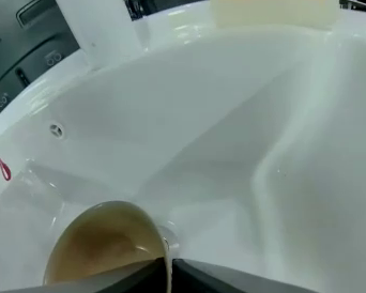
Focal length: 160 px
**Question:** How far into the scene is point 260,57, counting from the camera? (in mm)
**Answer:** 108 mm

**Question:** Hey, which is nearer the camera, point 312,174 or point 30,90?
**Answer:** point 312,174

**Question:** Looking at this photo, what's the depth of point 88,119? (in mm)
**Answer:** 151 mm

